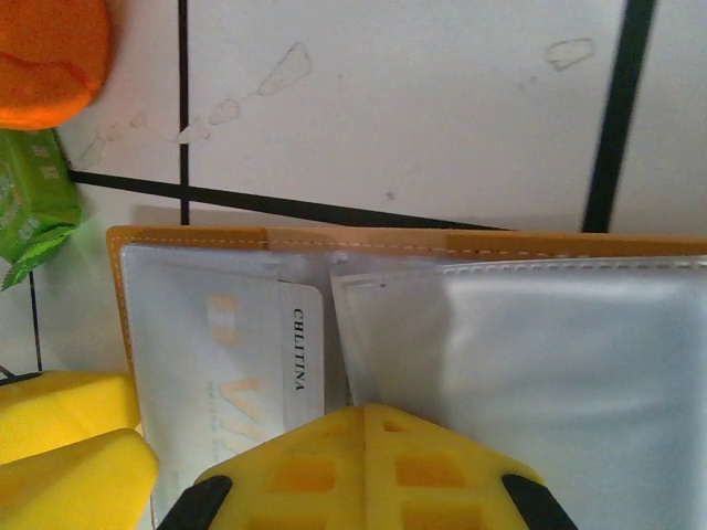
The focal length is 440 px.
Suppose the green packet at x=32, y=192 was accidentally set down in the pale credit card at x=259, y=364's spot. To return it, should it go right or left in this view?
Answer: left
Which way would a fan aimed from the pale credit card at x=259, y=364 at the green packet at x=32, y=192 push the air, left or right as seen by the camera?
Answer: left
